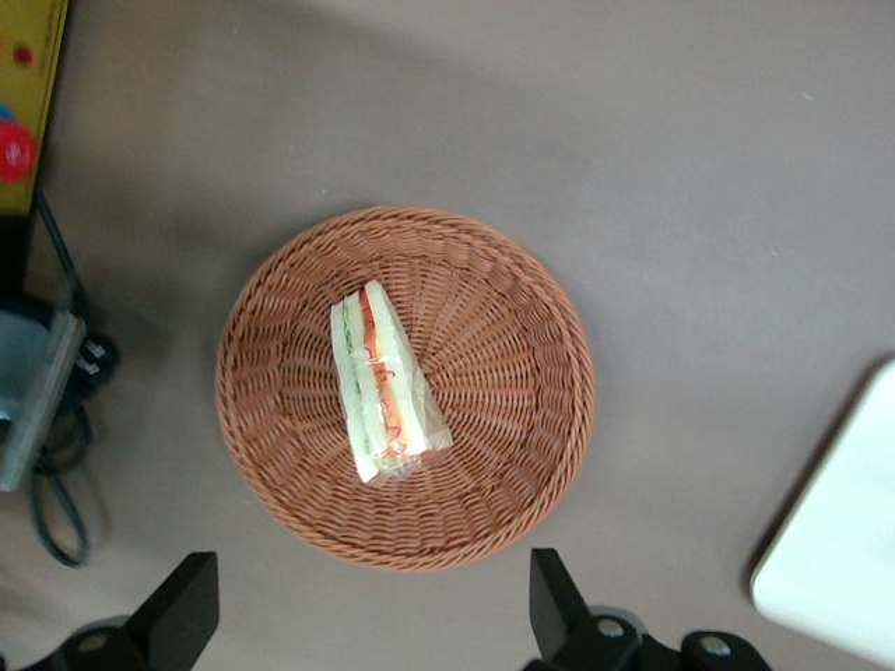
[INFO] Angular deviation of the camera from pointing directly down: 11°
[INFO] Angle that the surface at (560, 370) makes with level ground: 64°
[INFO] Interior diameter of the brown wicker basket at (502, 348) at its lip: 273 millimeters
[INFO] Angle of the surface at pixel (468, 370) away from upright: 86°
